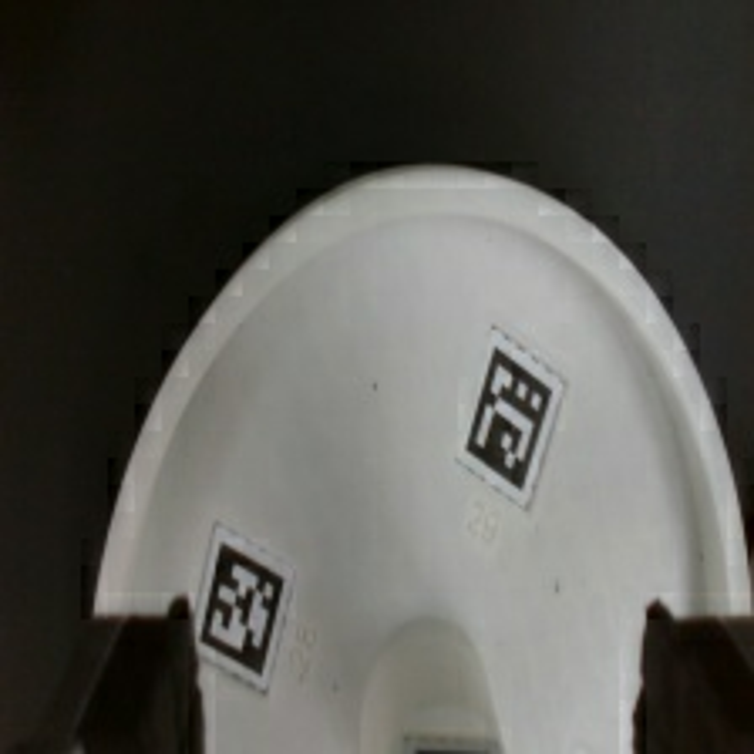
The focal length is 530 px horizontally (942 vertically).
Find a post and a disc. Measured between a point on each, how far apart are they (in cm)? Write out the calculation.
Post: pixel (432, 691), depth ~ 15.9 cm
Disc: pixel (405, 405), depth ~ 15.9 cm
Difference in the image plane ~ 4.9 cm
Depth difference = 15.9 - 15.9 = 0.0 cm
Total distance = sqrt(difference in the image plane**2 + depth difference**2) = sqrt(4.9**2 + 0.0**2) = 4.9 cm
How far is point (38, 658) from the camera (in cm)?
16.3
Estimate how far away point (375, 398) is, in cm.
15.8
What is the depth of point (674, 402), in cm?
15.9
